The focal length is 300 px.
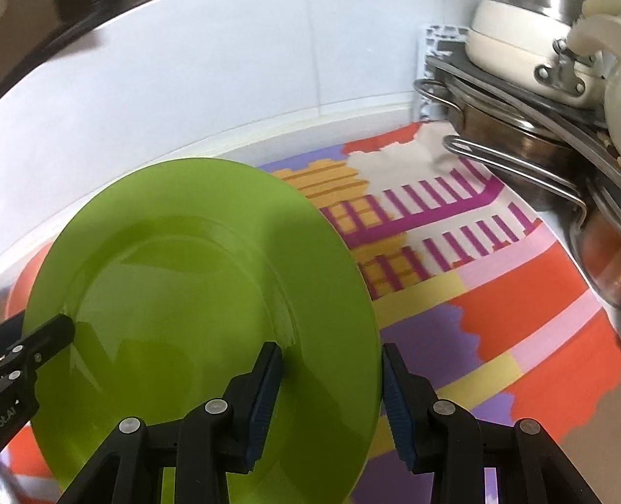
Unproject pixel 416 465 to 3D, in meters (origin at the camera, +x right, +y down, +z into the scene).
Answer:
(0.026, 0.053, 0.058)

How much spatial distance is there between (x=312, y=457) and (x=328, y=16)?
365 millimetres

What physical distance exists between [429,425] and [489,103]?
28.6 cm

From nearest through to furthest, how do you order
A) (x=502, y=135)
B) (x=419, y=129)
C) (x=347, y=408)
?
(x=347, y=408) < (x=502, y=135) < (x=419, y=129)

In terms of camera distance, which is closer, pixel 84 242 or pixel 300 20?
pixel 84 242

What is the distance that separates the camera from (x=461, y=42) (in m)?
0.266

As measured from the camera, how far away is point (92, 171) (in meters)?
0.277

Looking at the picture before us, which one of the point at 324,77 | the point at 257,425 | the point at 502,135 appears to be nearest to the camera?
the point at 257,425

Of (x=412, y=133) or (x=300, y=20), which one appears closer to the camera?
(x=300, y=20)

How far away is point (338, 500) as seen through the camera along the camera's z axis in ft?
0.242

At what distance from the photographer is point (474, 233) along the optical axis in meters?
0.256

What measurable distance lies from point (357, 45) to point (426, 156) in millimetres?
159

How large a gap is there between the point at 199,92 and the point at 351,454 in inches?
13.03

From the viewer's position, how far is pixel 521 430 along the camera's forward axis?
54mm

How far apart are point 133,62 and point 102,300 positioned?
0.779 ft

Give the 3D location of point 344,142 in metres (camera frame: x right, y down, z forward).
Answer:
(0.041, -0.137, 0.357)

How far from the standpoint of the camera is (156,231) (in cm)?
15.4

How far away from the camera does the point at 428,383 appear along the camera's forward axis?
0.267 ft

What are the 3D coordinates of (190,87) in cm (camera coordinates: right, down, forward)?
(-12.7, -17.4, 26.4)

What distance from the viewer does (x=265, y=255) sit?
0.133 m

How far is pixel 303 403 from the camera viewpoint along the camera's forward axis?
0.333 ft

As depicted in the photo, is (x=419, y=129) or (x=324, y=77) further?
(x=419, y=129)

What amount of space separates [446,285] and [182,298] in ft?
0.638
